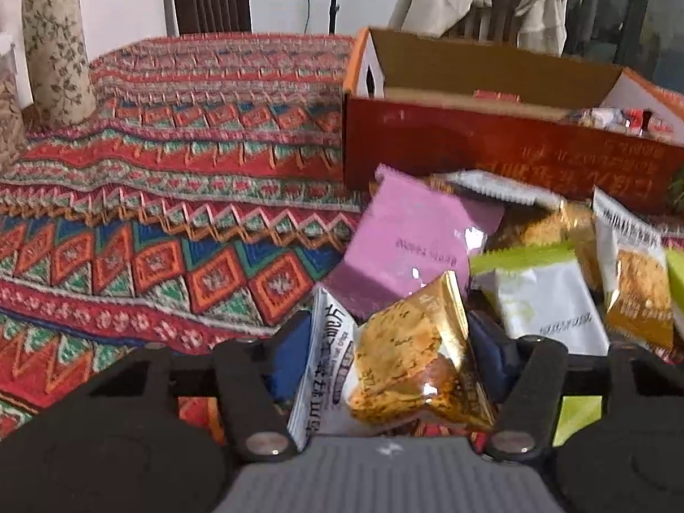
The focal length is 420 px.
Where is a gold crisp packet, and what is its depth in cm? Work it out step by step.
Pixel: (418, 365)
Edge pixels: (353, 384), (470, 349)
Apparent size = √((470 - 353)² + (384 - 349)²) = 122 px
True size ≈ 3.7 cm
Distance = focal length · true size / apparent size = 420 · 3.7 / 122 = 12.7 cm
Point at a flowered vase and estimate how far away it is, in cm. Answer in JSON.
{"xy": [57, 48], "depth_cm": 29.5}
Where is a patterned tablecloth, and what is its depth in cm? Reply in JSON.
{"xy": [169, 208], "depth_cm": 25.6}
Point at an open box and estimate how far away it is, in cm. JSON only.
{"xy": [508, 145], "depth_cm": 27.0}
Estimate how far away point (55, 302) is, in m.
0.179
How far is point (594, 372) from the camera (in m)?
0.087
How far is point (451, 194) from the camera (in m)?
0.227
